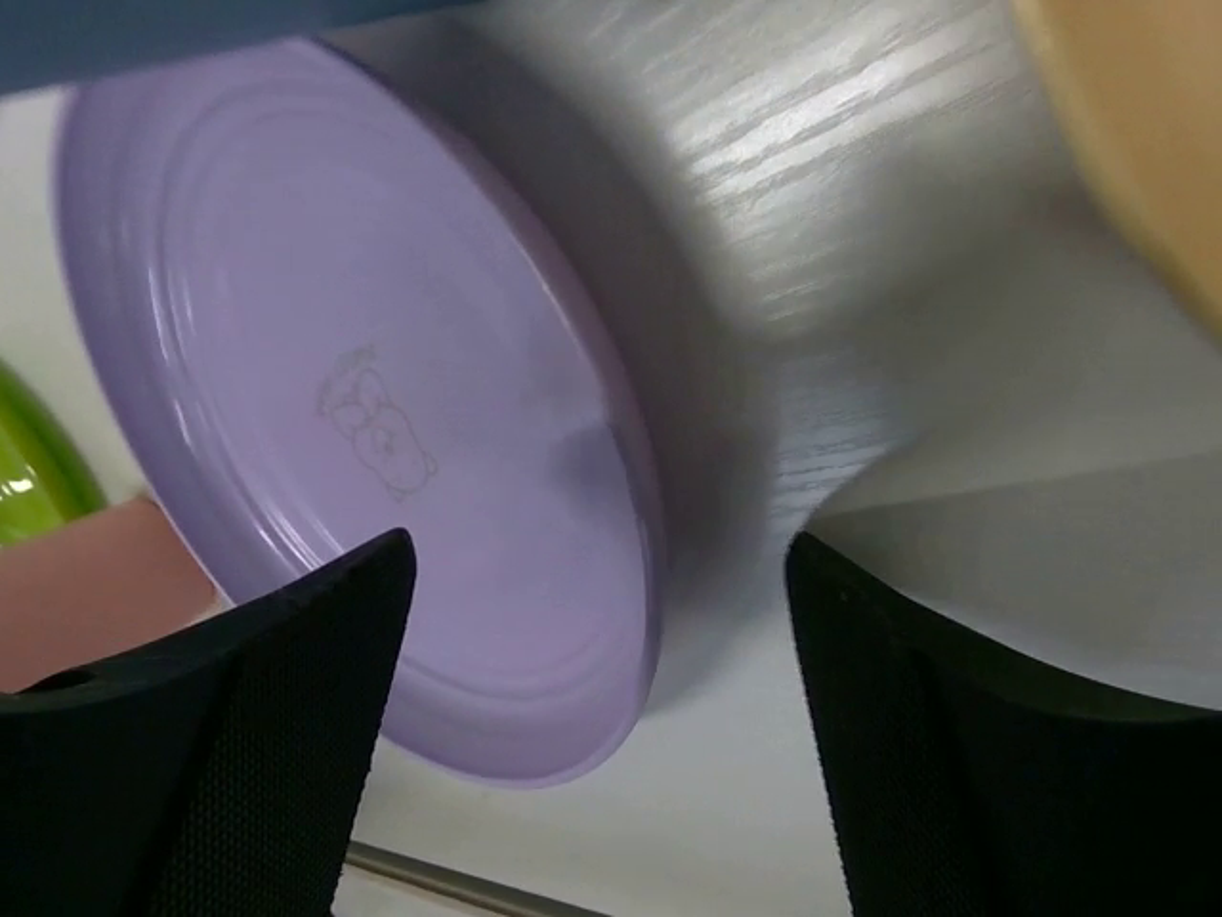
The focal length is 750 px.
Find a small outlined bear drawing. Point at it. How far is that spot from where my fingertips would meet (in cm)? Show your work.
Where the fingertips would meet: at (598, 549), depth ≈ 14.9 cm
Small outlined bear drawing: at (358, 405), depth ≈ 20.2 cm
Forward = object depth - fingertip depth = 20.2 - 14.9 = 5.3 cm
Right of the fingertips ≈ -6.7 cm
Down from the fingertips ≈ -3.2 cm
Distance = sqrt(forward^2 + right^2 + down^2) = sqrt(5.3^2 + (-6.7)^2 + (-3.2)^2) = 9.1 cm
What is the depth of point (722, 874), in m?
0.21
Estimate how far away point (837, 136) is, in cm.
11.0
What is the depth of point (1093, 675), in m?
0.13
